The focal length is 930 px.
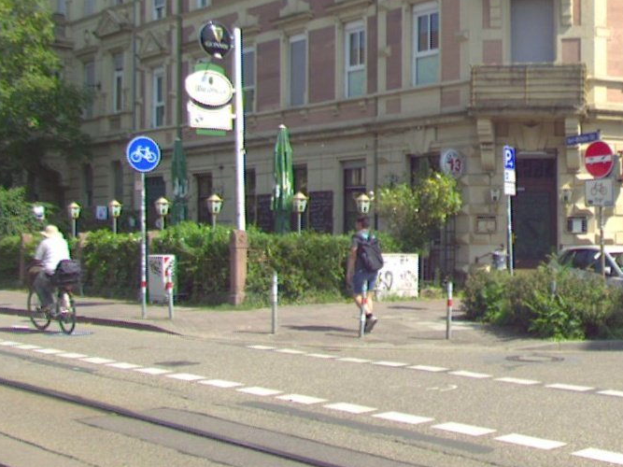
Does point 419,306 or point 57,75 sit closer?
point 419,306

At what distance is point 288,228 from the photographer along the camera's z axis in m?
24.2

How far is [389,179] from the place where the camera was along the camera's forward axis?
23.7 meters

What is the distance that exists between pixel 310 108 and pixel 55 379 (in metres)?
17.1

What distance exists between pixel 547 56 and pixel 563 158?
262 cm

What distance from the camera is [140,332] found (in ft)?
54.1

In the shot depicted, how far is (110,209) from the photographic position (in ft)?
102

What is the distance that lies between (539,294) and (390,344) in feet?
7.73

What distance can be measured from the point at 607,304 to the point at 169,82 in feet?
73.8

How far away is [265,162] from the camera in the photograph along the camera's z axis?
2879cm

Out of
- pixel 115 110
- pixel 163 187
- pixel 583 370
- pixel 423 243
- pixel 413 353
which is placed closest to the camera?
pixel 583 370

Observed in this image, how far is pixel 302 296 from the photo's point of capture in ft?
65.0

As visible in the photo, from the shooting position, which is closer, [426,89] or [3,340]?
[3,340]

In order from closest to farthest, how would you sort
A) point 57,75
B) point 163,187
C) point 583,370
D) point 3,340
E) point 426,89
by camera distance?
point 583,370 → point 3,340 → point 426,89 → point 163,187 → point 57,75

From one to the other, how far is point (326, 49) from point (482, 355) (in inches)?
607

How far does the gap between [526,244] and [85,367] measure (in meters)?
12.8

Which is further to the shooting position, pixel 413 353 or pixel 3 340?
pixel 3 340

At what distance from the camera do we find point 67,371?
11.6 meters

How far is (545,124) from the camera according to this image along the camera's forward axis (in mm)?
21217

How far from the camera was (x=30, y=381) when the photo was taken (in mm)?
10747

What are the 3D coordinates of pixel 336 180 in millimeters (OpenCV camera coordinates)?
(753, -1431, 26192)

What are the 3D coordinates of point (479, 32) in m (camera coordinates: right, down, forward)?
(3.98, -4.65, 21.82)

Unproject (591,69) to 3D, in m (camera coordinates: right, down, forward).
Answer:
(6.51, -3.73, 20.97)
